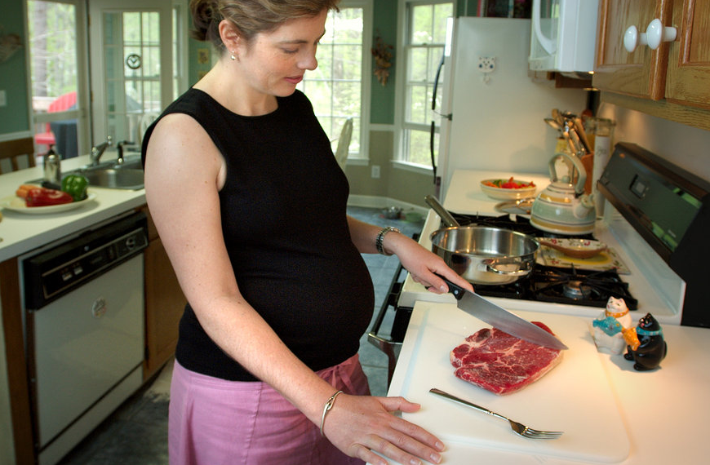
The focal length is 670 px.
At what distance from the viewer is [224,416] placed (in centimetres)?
124

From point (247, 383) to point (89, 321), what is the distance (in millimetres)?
1300

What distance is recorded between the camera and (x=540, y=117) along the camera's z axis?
11.7 feet

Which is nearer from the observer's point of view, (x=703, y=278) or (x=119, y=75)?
(x=703, y=278)

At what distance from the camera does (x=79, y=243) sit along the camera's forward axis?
224cm

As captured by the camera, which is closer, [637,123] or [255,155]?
[255,155]

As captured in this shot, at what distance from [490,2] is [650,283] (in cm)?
244

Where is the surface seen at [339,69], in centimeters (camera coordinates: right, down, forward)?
(-16, -159, 652)

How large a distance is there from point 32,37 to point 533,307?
6.23 metres

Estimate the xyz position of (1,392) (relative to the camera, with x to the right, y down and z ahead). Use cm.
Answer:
(-106, 48, 199)

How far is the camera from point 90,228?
2370mm

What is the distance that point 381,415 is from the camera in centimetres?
95

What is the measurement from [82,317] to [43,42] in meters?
5.00

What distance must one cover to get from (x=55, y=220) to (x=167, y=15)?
3861 millimetres

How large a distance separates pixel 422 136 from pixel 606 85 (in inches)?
188

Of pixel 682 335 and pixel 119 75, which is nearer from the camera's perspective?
pixel 682 335

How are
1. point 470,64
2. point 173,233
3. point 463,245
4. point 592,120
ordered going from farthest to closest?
point 470,64 → point 592,120 → point 463,245 → point 173,233

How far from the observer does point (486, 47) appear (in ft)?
11.6

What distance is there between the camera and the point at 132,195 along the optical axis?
2.65 meters

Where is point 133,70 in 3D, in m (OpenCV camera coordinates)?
(-1.99, -1.45, 5.97)

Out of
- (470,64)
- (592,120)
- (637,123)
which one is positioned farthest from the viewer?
(470,64)

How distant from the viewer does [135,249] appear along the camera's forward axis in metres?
2.57

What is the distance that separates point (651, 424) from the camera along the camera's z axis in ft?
3.48
